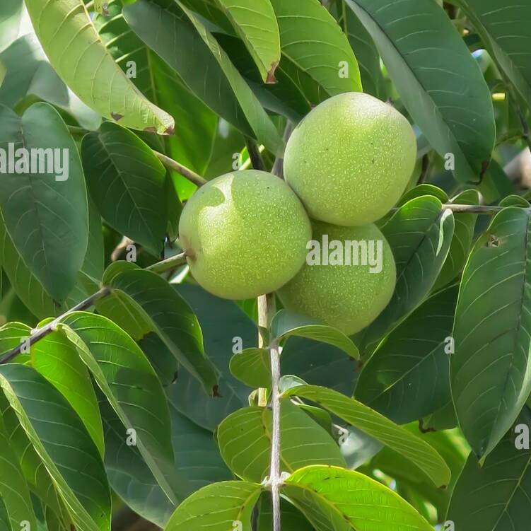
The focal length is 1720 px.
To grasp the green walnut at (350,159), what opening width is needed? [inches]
1.8 in
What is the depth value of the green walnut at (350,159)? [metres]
0.630 m
